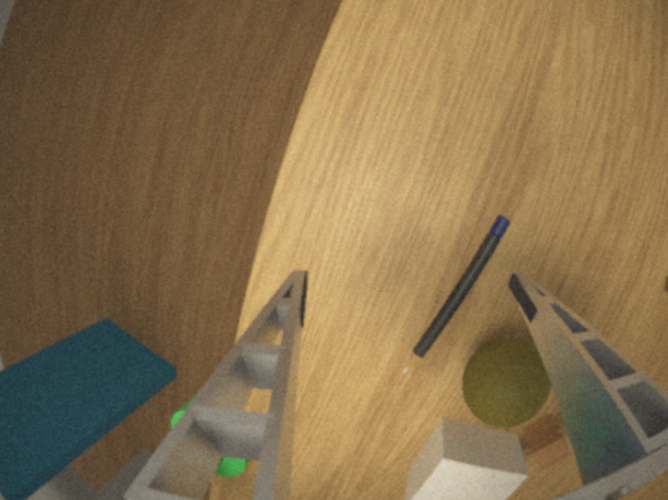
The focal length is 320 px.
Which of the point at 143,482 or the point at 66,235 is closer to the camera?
the point at 143,482

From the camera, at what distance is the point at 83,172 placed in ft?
4.42

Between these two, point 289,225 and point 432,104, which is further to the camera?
point 289,225

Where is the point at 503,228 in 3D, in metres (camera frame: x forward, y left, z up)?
(0.167, -0.097, 0.013)

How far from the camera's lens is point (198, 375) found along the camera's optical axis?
4.455 ft

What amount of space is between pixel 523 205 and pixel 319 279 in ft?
0.45

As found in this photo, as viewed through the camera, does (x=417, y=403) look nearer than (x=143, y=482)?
No

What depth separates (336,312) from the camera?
0.21 m

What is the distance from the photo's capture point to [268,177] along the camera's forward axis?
1072mm

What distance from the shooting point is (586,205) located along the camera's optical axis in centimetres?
15.7

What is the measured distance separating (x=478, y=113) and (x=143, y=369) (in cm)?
162.0

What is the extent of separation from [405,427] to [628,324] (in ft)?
0.62

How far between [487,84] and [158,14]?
1.62 metres

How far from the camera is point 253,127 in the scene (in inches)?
41.39

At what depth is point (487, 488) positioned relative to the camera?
0.16m

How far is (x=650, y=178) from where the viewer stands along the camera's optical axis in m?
0.14

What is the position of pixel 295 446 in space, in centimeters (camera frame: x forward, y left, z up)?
(25.2, 3.5, -17.7)
